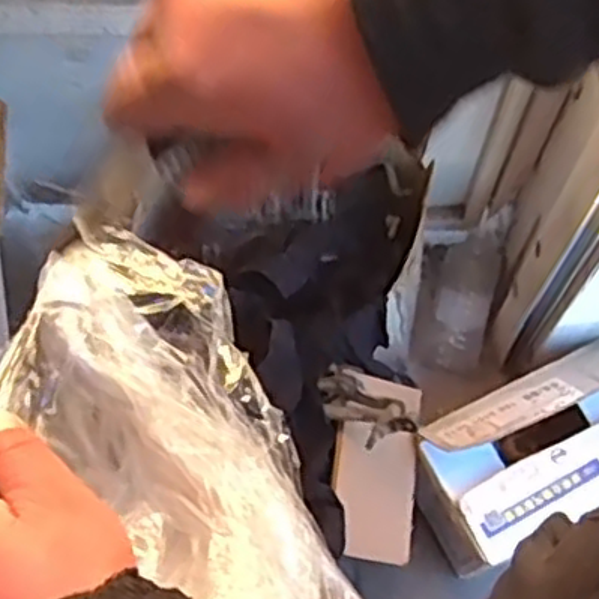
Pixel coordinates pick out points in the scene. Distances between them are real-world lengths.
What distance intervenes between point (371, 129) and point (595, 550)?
0.710 ft

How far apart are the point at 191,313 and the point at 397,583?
997 mm

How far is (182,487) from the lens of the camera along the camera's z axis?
1.565 ft

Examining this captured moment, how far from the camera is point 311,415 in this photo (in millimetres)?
1253

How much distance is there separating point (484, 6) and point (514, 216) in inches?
50.92

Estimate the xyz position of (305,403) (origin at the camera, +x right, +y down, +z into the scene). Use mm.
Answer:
(9, 147, 1256)

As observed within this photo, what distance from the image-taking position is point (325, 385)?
4.057 ft

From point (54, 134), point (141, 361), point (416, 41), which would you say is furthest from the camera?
point (54, 134)

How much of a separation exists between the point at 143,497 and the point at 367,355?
0.880 meters

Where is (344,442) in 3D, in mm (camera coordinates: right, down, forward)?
(65, 206, 1271)

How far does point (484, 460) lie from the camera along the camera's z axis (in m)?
1.311

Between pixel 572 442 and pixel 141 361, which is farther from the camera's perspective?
pixel 572 442

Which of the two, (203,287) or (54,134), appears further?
(54,134)

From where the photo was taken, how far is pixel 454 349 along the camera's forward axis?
151.3 centimetres

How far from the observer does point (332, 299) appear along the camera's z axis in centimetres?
131.5

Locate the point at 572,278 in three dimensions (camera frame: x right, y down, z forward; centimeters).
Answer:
(37.6, -2.6, 124.6)

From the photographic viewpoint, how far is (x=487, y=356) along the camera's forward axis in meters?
1.603

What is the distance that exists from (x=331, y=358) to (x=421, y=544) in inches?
13.75

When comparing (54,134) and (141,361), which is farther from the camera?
(54,134)

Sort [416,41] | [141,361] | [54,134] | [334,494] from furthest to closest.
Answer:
[54,134], [334,494], [141,361], [416,41]

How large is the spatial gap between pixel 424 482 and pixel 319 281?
0.350 meters

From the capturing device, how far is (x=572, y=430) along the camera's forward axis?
1.384 m

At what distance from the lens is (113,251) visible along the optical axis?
0.468 meters
